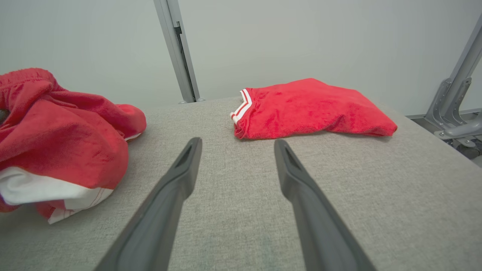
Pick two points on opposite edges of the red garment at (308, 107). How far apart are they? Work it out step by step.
True size ≈ 20.4 cm
Opposite edges: (236, 109), (375, 106)
Size in pixels = √((375 − 236)² + (109 − 106)²) = 139 px
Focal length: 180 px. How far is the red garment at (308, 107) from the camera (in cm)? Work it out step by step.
Depth = focal length × true size / size in pixels = 180 × 20.4 / 139 = 26.4 cm
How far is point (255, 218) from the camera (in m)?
0.169
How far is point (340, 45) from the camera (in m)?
0.613
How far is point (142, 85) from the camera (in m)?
0.650
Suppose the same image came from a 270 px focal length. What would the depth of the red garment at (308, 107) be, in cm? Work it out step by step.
Depth = focal length × true size / size in pixels = 270 × 20.4 / 139 = 39.6 cm
